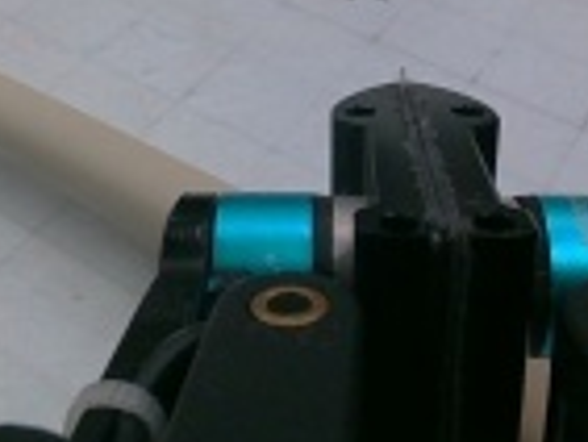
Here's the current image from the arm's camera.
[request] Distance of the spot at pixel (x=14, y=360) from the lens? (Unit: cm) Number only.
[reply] 14.7
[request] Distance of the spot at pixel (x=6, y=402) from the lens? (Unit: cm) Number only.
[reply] 14.2
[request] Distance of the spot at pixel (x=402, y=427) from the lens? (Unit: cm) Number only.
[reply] 7.8
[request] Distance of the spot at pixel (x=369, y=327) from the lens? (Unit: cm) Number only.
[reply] 7.6
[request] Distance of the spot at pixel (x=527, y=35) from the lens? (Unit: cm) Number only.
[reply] 19.8
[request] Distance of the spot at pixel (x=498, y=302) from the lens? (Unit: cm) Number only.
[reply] 7.3
